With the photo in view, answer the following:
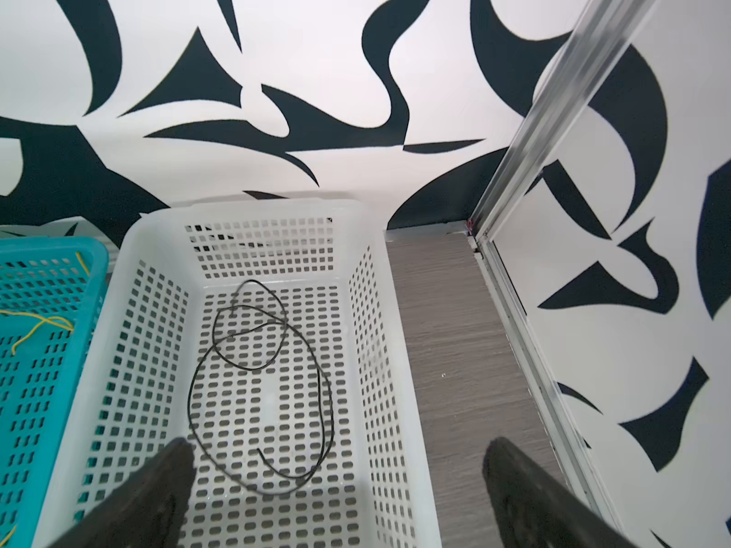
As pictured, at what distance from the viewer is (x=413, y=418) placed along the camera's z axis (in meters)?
0.240

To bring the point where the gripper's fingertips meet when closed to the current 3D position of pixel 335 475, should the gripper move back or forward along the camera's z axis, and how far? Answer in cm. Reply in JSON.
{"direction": "forward", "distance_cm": 20.5}

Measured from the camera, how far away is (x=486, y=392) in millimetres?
361

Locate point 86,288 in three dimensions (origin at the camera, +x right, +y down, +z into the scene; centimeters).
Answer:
(-25.9, 1.2, 26.7)

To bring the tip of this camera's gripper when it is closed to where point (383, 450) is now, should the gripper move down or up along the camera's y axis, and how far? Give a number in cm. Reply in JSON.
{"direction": "down", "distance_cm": 9.5}

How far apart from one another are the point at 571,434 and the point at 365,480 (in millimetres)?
248

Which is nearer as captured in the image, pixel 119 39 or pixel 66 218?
pixel 119 39

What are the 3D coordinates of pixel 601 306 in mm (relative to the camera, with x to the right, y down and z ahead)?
(252, 33, 348)

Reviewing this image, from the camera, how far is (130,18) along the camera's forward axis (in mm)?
221

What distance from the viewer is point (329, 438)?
1.035 feet

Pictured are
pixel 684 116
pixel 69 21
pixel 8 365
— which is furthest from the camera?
pixel 8 365

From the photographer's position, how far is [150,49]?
23.8cm

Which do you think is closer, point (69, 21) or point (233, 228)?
point (69, 21)

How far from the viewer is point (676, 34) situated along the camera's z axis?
0.257 metres

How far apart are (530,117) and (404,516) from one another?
39.4 centimetres

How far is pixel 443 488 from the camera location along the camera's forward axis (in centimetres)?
30.7

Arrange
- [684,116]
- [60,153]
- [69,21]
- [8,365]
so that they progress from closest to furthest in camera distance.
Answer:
[69,21], [684,116], [60,153], [8,365]

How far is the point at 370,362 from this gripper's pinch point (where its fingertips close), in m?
0.224

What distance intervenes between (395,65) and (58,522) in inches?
16.59

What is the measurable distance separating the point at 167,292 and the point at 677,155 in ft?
1.588

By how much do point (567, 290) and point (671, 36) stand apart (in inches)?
9.07

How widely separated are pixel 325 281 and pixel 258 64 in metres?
0.228

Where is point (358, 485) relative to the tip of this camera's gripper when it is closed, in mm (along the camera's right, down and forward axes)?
(-1, 140, 201)

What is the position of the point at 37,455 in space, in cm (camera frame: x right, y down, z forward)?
(-23.5, 12.1, 20.3)

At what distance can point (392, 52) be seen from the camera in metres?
0.282

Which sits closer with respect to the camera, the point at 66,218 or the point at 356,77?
the point at 356,77

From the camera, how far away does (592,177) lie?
33.9cm
